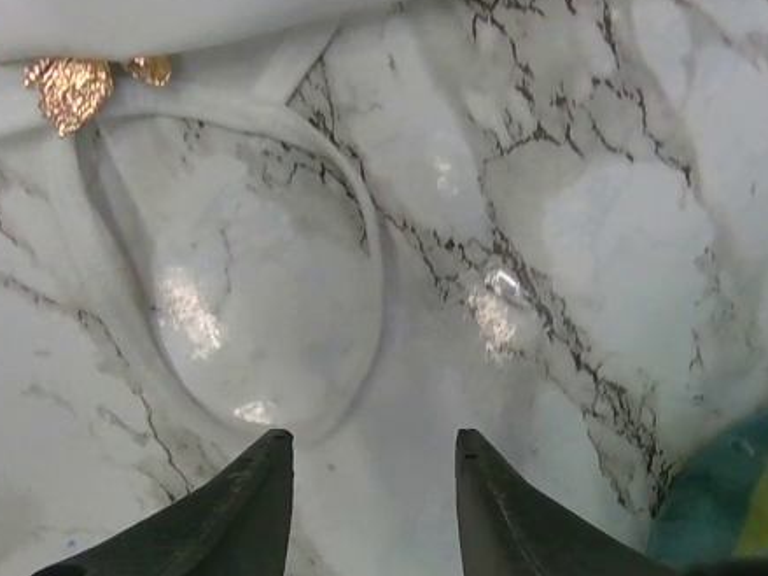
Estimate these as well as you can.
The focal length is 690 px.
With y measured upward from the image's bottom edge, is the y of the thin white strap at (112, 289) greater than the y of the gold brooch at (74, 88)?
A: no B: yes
A
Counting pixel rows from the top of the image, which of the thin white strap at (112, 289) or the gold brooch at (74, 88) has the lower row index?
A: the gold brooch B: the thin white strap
A
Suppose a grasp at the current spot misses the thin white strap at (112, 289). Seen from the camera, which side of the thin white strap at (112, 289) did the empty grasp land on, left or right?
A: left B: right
B
